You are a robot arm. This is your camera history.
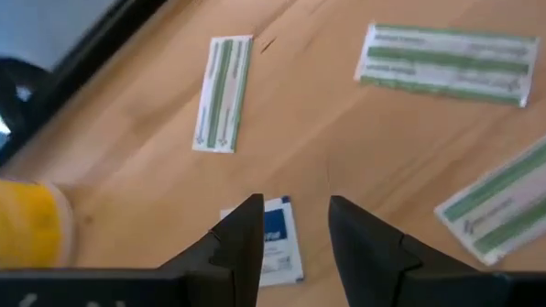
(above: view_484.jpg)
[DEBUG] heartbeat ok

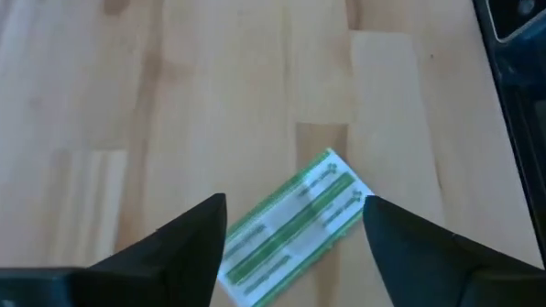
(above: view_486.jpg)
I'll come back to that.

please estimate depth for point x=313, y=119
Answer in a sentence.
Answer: The z-distance from the camera to point x=313, y=119 is 6.9 inches.
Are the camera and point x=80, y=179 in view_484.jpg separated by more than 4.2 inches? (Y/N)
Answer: Y
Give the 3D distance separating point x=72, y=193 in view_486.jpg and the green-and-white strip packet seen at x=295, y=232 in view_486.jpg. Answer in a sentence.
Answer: Point x=72, y=193 in view_486.jpg and the green-and-white strip packet seen at x=295, y=232 in view_486.jpg are 4.7 inches apart.
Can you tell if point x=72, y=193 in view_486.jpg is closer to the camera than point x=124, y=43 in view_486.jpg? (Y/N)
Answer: Y
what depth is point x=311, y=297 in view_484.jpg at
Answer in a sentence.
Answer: Measured from the camera, point x=311, y=297 in view_484.jpg is 6.6 inches away.
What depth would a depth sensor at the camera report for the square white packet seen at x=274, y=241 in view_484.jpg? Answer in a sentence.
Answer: The z-distance from the camera to the square white packet seen at x=274, y=241 in view_484.jpg is 7.2 inches.
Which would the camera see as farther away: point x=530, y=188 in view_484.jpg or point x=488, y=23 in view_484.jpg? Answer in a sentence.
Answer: In terms of distance to the camera, between point x=530, y=188 in view_484.jpg and point x=488, y=23 in view_484.jpg the larger belongs to point x=488, y=23 in view_484.jpg.
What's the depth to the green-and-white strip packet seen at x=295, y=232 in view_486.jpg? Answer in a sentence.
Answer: The distance from the camera to the green-and-white strip packet seen at x=295, y=232 in view_486.jpg is 6.1 inches.
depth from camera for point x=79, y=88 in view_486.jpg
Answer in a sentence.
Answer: From where the picture was taken, point x=79, y=88 in view_486.jpg is about 6.9 inches away.
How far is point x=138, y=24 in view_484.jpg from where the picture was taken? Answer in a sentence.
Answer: The distance from the camera to point x=138, y=24 in view_484.jpg comes out to 10.2 inches.
